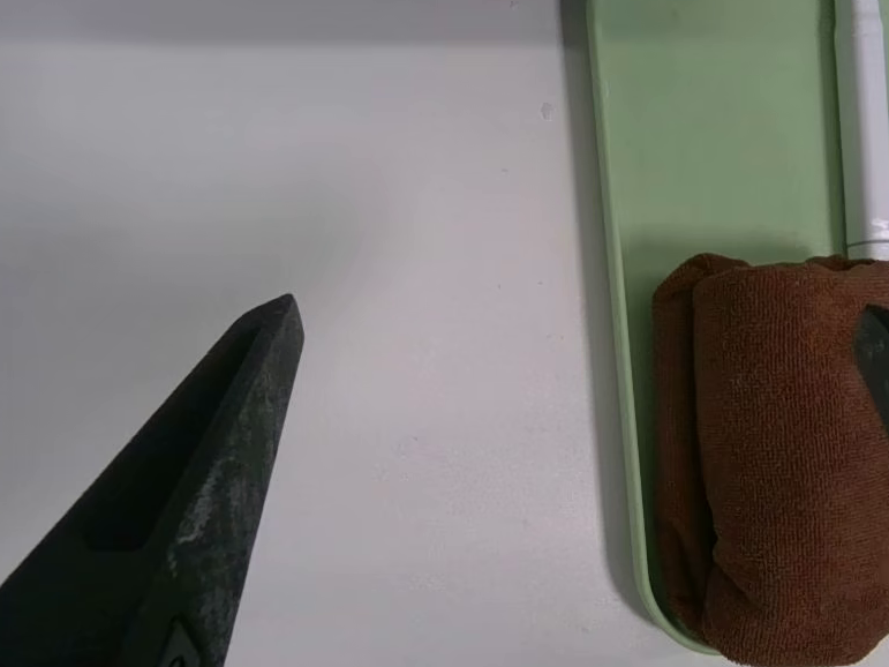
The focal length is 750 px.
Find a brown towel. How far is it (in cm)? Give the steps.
Position in the image: (792, 583)
Endpoints: (769, 266), (798, 666)
Apparent size = √((798 − 769)² + (666 − 266)²) = 401 px
Physical size ≈ 12.4 cm
Depth = focal length × physical size ÷ apparent size = 750 × 12.4 ÷ 401 = 23.2 cm
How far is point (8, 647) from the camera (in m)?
0.064
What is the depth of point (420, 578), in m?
0.251
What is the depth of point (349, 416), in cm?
24.8
